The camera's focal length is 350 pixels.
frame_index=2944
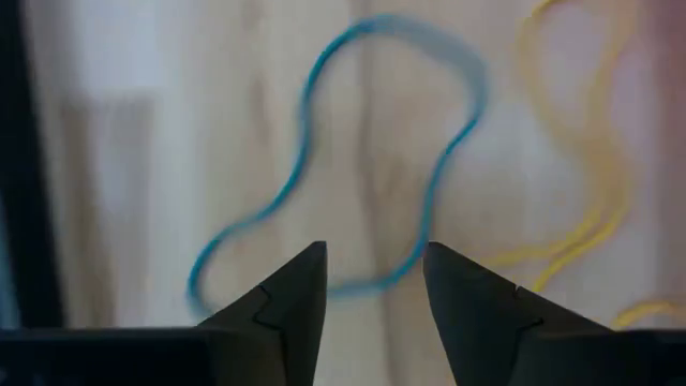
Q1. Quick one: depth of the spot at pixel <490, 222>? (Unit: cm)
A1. The distance between the lens and the spot at pixel <490, 222> is 12.8cm.

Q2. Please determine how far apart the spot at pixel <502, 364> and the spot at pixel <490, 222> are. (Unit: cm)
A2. In the real scene, the spot at pixel <502, 364> and the spot at pixel <490, 222> are separated by 7.2cm, point to point.

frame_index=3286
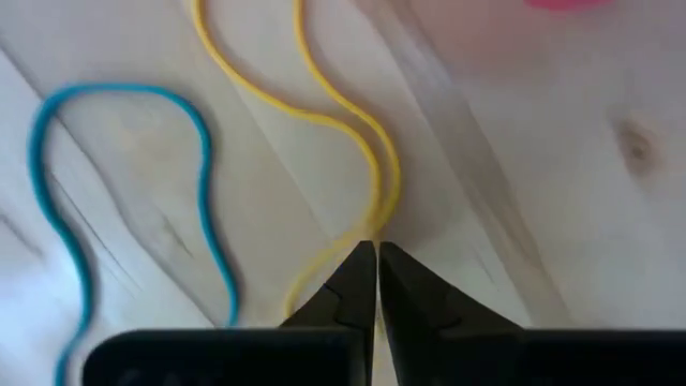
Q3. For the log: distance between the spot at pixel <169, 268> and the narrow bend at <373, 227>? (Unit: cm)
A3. The spot at pixel <169, 268> and the narrow bend at <373, 227> are 7.3cm apart.

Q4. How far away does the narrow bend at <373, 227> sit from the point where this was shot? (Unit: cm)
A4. The camera is separated from the narrow bend at <373, 227> by 11.3cm.

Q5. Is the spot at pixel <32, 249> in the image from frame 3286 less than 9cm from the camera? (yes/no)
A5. No

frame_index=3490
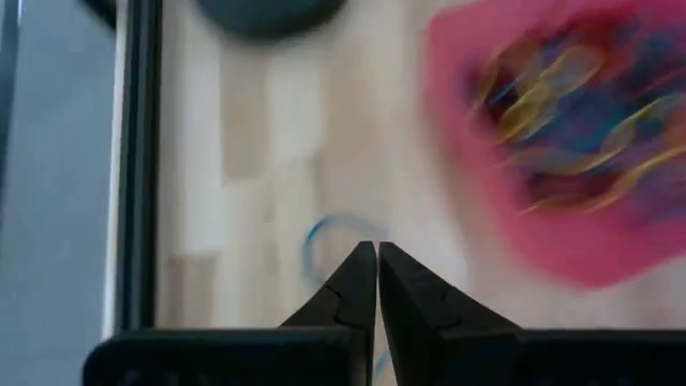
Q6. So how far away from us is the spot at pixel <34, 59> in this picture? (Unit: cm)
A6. Looking through the camera, the spot at pixel <34, 59> is about 134.2cm away.

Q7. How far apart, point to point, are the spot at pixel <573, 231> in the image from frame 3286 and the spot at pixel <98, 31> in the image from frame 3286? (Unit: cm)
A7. The estimated distance from the spot at pixel <98, 31> in the image from frame 3286 to the spot at pixel <573, 231> in the image from frame 3286 is 16.0cm.

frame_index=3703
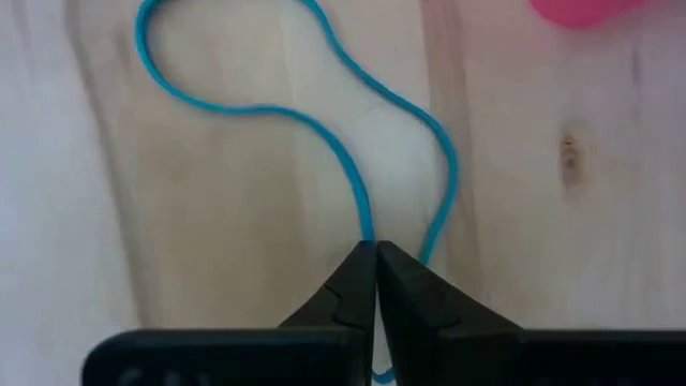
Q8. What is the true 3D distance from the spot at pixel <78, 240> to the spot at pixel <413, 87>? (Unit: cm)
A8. Measured point to point, the spot at pixel <78, 240> and the spot at pixel <413, 87> are 9.8cm apart.

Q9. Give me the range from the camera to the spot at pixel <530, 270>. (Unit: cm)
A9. The distance from the camera to the spot at pixel <530, 270> comes out to 10.2cm.

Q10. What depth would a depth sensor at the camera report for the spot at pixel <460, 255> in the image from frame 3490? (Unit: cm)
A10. Measured from the camera, the spot at pixel <460, 255> in the image from frame 3490 is 26.1cm away.

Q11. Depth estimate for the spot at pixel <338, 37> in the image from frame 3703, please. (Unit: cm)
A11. The camera sees the spot at pixel <338, 37> in the image from frame 3703 at a depth of 9.2cm.

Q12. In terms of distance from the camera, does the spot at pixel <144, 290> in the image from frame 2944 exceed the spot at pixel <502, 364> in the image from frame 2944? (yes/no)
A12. Yes

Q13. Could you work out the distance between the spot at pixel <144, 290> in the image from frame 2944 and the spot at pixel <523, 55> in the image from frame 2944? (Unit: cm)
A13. The straight-line distance between the spot at pixel <144, 290> in the image from frame 2944 and the spot at pixel <523, 55> in the image from frame 2944 is 17.2cm.

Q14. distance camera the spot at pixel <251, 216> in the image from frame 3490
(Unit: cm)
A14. Measured from the camera, the spot at pixel <251, 216> in the image from frame 3490 is 27.8cm away.

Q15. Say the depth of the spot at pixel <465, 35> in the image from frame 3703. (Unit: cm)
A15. The range from the camera to the spot at pixel <465, 35> in the image from frame 3703 is 9.4cm.

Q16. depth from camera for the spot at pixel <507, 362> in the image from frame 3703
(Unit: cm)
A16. From where the picture was taken, the spot at pixel <507, 362> in the image from frame 3703 is about 3.8cm away.

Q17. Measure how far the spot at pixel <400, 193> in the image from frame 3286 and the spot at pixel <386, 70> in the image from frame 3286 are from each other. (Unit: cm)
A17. A string stretched from the spot at pixel <400, 193> in the image from frame 3286 to the spot at pixel <386, 70> in the image from frame 3286 would measure 3.7cm.

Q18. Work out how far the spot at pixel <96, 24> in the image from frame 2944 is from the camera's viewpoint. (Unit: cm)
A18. The depth of the spot at pixel <96, 24> in the image from frame 2944 is 13.5cm.

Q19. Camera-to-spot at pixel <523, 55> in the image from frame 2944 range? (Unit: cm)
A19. The spot at pixel <523, 55> in the image from frame 2944 has a depth from the camera of 12.2cm.

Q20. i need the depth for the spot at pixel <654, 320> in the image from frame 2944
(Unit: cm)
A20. Measured from the camera, the spot at pixel <654, 320> in the image from frame 2944 is 12.4cm away.

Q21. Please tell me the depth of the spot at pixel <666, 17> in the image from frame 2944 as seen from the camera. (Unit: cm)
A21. The estimated depth of the spot at pixel <666, 17> in the image from frame 2944 from the camera is 11.7cm.

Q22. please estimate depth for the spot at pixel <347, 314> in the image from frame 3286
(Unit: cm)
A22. Looking through the camera, the spot at pixel <347, 314> in the image from frame 3286 is about 6.2cm away.

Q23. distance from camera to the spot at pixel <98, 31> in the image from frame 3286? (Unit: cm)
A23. The distance from the camera to the spot at pixel <98, 31> in the image from frame 3286 is 10.6cm.

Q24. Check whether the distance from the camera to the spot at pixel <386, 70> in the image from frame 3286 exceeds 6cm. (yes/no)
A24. Yes

